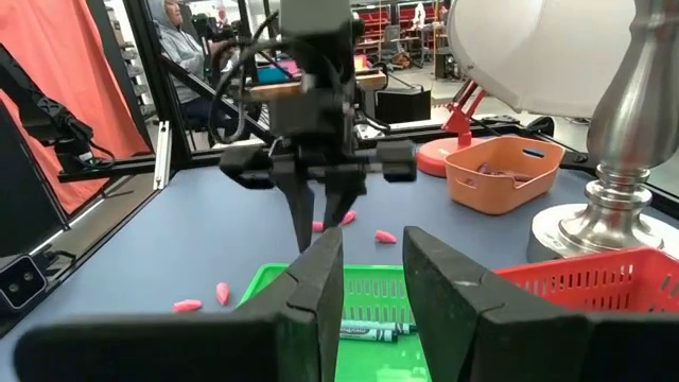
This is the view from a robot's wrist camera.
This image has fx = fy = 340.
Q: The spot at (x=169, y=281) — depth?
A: 38.3 cm
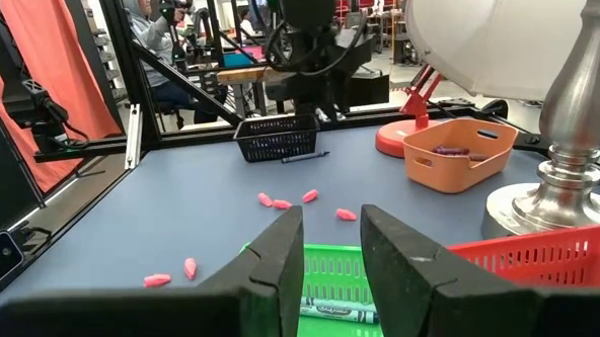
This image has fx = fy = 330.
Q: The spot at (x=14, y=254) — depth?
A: 37.0 cm
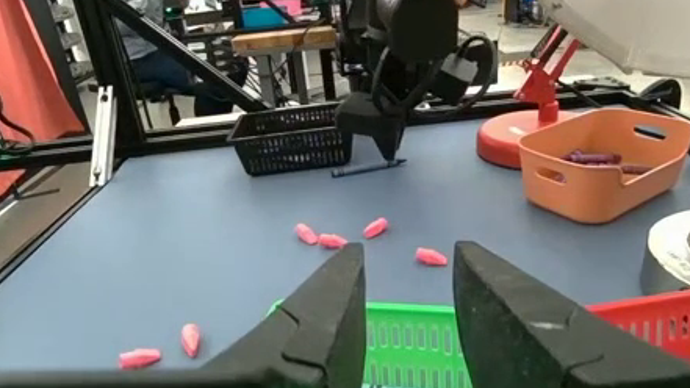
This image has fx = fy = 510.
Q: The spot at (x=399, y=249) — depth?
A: 43.6 cm
